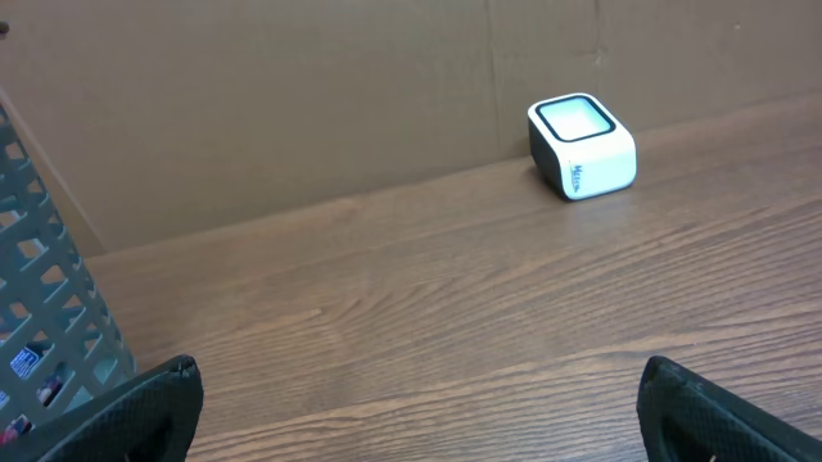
The distance from the fingertips to the grey plastic basket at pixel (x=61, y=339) is 25.2 centimetres.
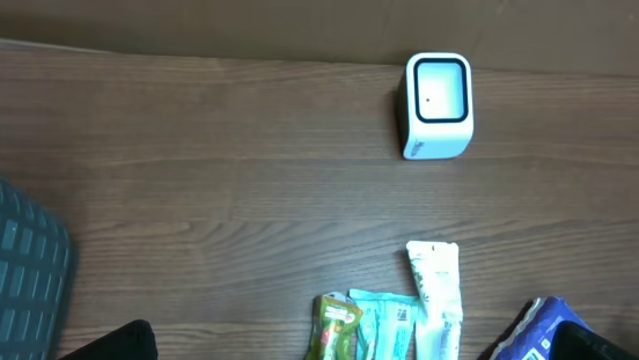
The distance from the fingertips to the grey plastic basket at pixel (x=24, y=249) is 37.2 centimetres.
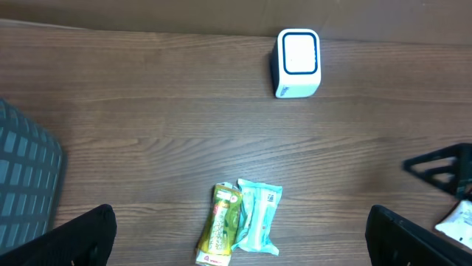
The distance from the fingertips to the teal packet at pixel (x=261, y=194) is 36.2 centimetres.
